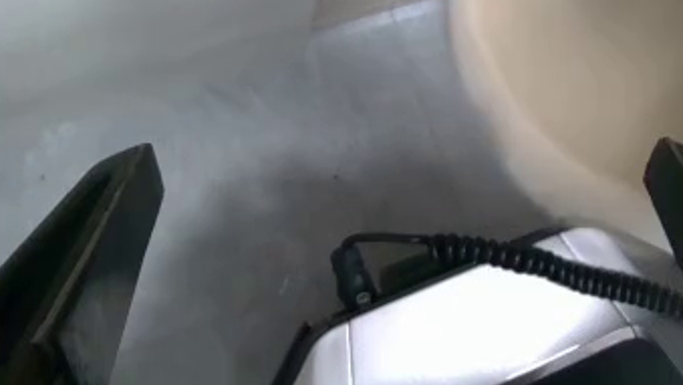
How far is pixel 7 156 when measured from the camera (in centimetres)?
67.5

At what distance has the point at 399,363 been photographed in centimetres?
47.4

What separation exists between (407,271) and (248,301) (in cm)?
25.8

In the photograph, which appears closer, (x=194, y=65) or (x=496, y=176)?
(x=194, y=65)

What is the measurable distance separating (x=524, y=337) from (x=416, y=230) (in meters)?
0.259

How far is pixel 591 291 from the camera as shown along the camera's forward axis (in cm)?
47.9

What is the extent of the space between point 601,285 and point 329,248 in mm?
311

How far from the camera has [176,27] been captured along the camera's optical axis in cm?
44.8

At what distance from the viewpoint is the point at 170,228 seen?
69.4 centimetres

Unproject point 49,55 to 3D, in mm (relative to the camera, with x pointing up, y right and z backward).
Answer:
(86, -183, -413)

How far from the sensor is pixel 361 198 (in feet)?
2.371

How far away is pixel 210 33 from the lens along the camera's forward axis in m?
0.483

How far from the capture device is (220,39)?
50.8cm

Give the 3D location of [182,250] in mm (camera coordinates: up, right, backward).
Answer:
(-62, -168, -695)

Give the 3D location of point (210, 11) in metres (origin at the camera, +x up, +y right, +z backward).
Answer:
(0.122, -0.088, -0.443)

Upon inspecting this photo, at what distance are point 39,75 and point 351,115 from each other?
359 mm

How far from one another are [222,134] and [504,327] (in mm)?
373

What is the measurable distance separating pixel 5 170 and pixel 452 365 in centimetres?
49.1

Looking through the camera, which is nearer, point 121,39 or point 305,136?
point 121,39

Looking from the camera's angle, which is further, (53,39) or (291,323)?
(291,323)

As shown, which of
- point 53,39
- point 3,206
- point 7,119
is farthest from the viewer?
point 3,206

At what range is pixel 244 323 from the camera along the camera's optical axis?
697mm

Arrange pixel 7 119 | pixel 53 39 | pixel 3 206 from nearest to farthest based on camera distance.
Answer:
pixel 53 39 → pixel 7 119 → pixel 3 206
